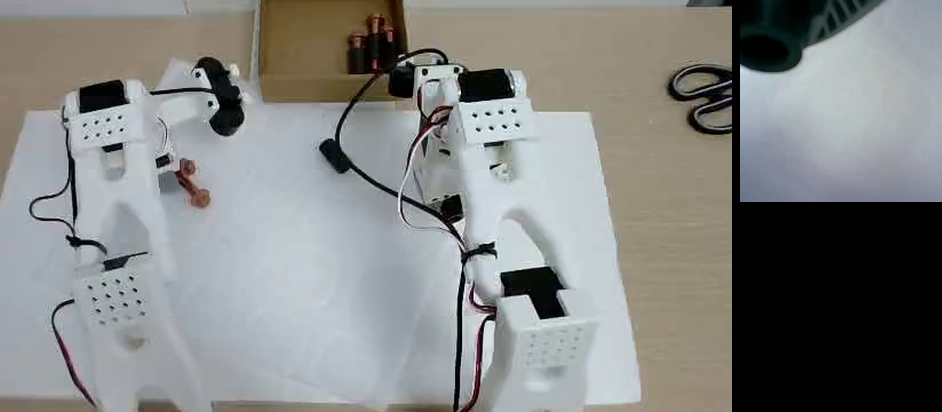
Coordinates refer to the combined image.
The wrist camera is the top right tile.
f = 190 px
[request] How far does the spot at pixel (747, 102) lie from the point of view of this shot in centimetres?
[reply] ~19.0 cm
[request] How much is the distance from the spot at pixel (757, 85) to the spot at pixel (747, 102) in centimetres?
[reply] ~2.2 cm
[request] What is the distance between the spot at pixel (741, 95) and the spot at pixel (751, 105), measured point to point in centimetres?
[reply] ~1.3 cm
